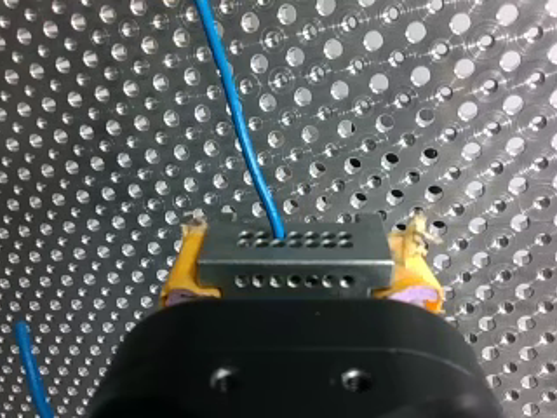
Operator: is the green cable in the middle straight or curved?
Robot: it's blue, not green, and slightly curved
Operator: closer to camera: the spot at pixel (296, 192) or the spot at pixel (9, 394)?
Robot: The spot at pixel (296, 192)
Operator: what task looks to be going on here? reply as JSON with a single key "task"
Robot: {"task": "working with a thin blue cable at a grey metal block with rows of holes, possibly inserting or routing it"}
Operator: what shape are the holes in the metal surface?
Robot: round
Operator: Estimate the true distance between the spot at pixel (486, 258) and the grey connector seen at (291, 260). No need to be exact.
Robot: 0.20 meters
